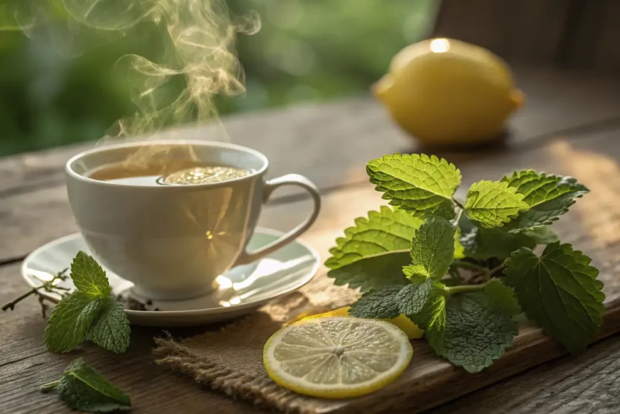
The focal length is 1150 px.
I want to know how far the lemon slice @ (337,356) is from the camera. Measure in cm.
The lemon slice @ (337,356) sits about 45.9 cm away.
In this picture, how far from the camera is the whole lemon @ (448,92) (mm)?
Depth: 846 mm.
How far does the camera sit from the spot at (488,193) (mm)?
Somewhere near 516 mm.
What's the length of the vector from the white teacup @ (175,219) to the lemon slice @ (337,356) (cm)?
Best guess: 10.6 cm.
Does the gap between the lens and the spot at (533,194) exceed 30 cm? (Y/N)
Y
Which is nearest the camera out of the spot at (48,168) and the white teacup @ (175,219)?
Should be the white teacup @ (175,219).
